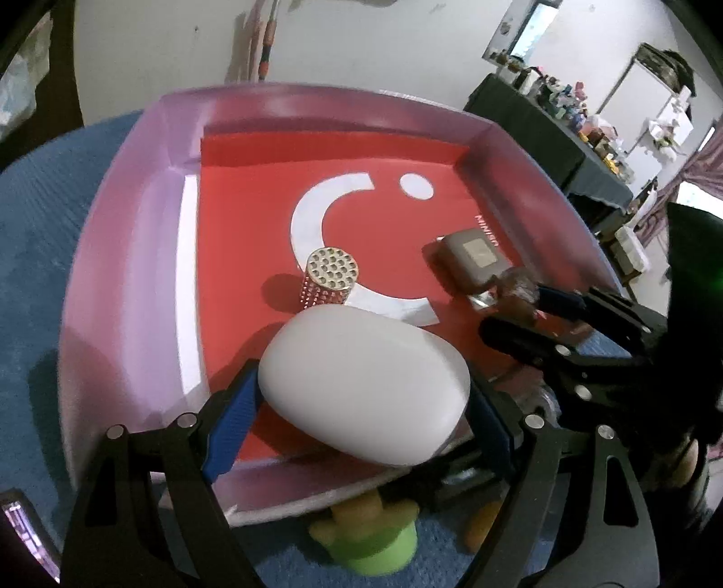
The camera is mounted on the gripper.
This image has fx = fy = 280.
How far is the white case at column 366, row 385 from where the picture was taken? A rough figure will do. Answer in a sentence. The distance from the camera to the white case at column 366, row 385 is 4 in.
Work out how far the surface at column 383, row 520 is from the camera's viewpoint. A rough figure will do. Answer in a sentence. The range from the camera to the surface at column 383, row 520 is 3 in.
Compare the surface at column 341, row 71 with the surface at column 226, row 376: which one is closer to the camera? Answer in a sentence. Comparing the surface at column 341, row 71 with the surface at column 226, row 376, the nearer to the camera is the surface at column 226, row 376.
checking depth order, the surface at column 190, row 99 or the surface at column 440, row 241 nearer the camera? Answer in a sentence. Of the surface at column 190, row 99 and the surface at column 440, row 241, the lower depth value goes to the surface at column 190, row 99.
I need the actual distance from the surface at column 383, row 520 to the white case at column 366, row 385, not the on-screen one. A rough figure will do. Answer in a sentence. The direct distance between the surface at column 383, row 520 and the white case at column 366, row 385 works out to 2 in.
